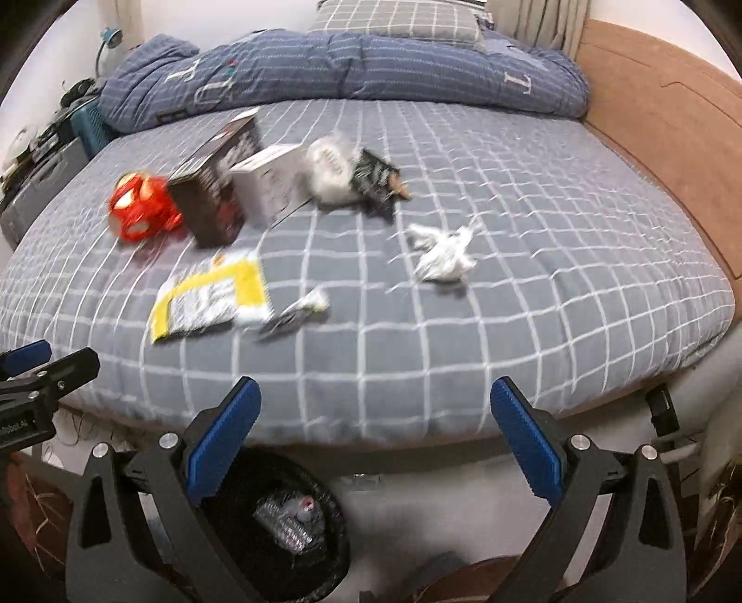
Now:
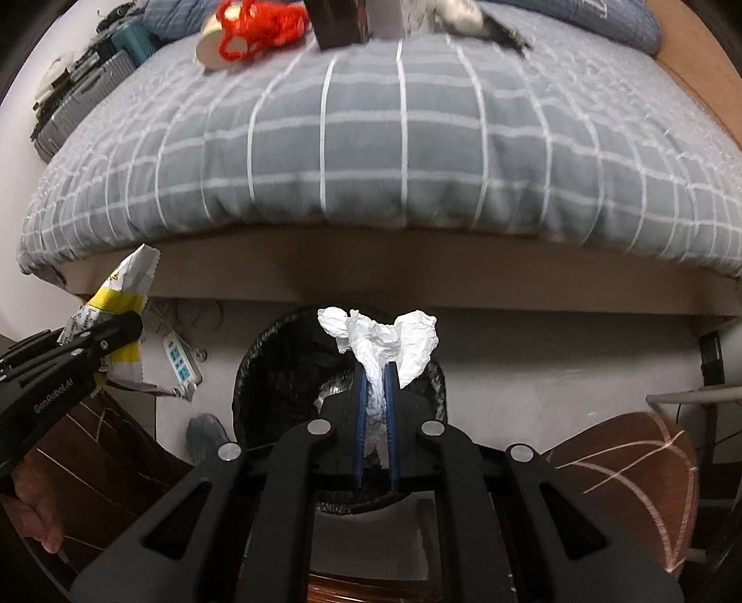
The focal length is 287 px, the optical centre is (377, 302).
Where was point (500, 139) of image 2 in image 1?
[319, 384]
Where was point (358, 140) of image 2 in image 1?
[208, 395]
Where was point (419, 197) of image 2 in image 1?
[258, 435]
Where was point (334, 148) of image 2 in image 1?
[194, 398]
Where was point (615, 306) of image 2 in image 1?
hidden
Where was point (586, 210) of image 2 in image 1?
[412, 426]
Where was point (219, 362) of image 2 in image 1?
hidden
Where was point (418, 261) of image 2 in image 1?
hidden
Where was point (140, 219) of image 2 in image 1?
[84, 399]
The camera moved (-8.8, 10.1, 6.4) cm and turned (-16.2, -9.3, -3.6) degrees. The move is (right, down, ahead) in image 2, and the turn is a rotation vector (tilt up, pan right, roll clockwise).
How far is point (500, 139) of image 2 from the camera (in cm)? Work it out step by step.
In image 1: (319, 384)
Lens distortion: too large to triangulate
Depth ≈ 14.2 cm
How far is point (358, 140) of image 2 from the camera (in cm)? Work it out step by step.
In image 1: (208, 395)
Lens distortion: too large to triangulate
Depth ≈ 14.6 cm
